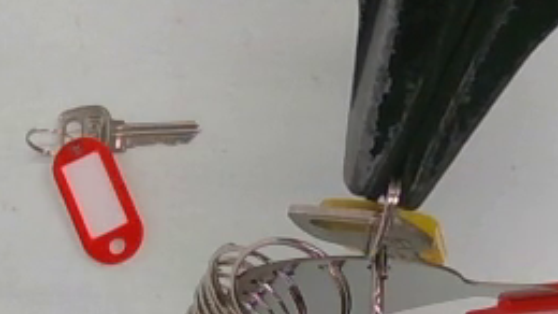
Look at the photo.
Query: To drag a selection box from the center of the red tag at (86,173) to the center of the yellow-tagged key at (344,222) in top-origin pixel coordinates, would the y displacement be negative or positive?
Result: Positive
Query: If you rotated the image a full 360 degrees, which side of the red tag at (86,173) would the yellow-tagged key at (344,222) be on, left or right?
Result: Right
Query: If the red tag at (86,173) were pulled directly toward the yellow-tagged key at (344,222), would it move to the right or left in the image?
Result: Right
